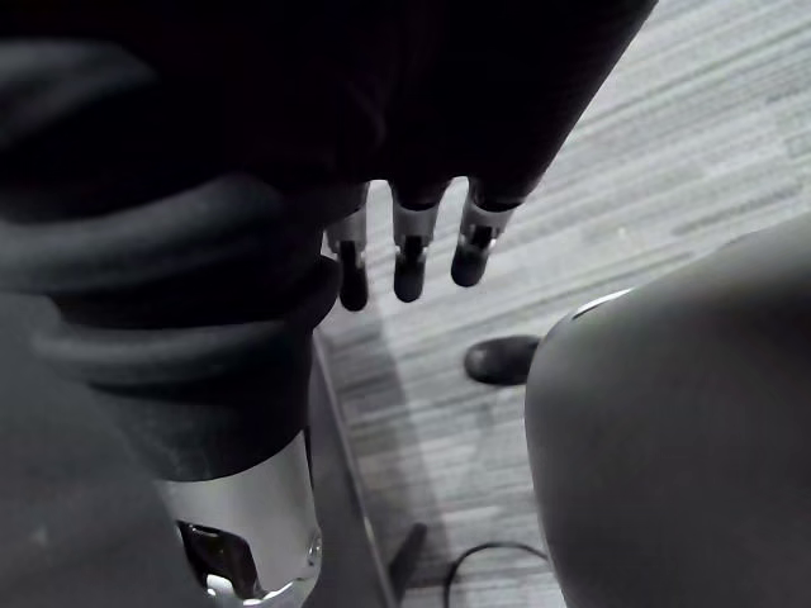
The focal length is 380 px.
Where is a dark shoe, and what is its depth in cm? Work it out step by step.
Location: (499, 361)
Opposite edges: (501, 338), (501, 385)
Span in the image = 385 − 338 = 47 px
Actual span ≈ 6.9 cm
Distance from the camera = focal length × actual span / span in the image = 380 × 6.9 / 47 = 55.8 cm
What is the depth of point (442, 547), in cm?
58.9
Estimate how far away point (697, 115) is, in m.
0.502
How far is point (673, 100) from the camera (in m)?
0.509
